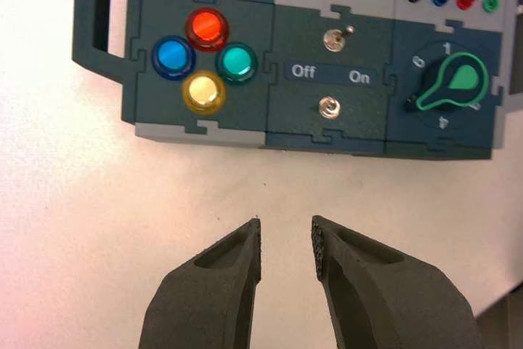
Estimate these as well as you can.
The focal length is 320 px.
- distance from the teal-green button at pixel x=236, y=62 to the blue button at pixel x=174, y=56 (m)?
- That's roughly 0.045 metres.
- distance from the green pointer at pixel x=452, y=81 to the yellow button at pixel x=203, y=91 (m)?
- That's roughly 0.192 metres.
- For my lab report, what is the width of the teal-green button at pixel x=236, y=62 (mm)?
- Around 30 millimetres across.
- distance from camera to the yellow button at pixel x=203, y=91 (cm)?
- The depth is 23.4 centimetres.
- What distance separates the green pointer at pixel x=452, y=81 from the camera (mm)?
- The camera is 242 millimetres from the green pointer at pixel x=452, y=81.
